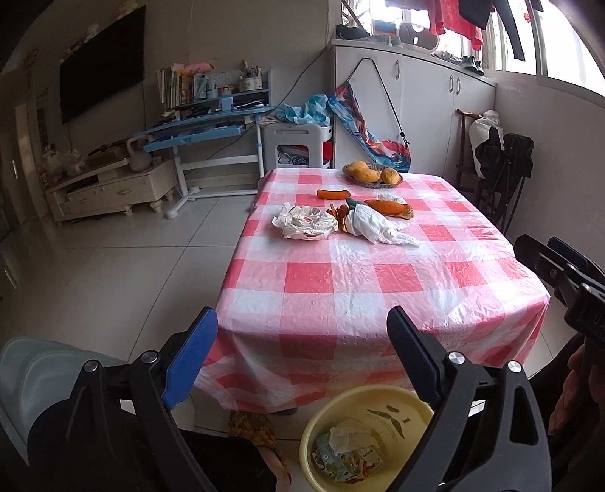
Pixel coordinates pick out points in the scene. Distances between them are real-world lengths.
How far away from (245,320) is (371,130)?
4.366 feet

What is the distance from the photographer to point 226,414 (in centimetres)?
46.4

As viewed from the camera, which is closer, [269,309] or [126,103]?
[269,309]

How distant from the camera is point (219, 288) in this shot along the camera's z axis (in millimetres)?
854

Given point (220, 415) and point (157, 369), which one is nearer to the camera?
point (157, 369)

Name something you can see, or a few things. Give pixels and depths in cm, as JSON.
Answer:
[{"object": "white plastic bag", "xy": [373, 227], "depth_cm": 33.3}, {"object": "yellow bin", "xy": [363, 439], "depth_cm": 35.3}, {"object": "crumpled paper wrapper", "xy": [306, 224], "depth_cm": 32.7}, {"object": "corn cob", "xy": [390, 207], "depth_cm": 39.7}, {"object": "red-and-white checked cloth", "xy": [340, 273], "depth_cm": 28.5}, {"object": "blue desk", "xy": [212, 129], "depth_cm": 97.1}]

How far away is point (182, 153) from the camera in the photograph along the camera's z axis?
1.47 meters

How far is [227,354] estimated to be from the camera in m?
0.25

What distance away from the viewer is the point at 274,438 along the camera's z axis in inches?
14.75

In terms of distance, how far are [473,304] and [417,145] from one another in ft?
4.49

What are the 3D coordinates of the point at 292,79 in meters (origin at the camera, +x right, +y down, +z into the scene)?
(-0.056, -1.082, 1.237)

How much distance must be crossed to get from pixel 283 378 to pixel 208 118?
1144mm

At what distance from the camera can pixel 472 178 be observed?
3.628 ft

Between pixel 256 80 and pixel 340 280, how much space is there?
4.609 ft

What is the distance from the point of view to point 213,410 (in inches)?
18.58

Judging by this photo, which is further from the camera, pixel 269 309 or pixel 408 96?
pixel 408 96

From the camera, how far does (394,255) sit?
12.26 inches

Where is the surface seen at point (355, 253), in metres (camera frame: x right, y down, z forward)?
(0.075, 0.010, 0.318)
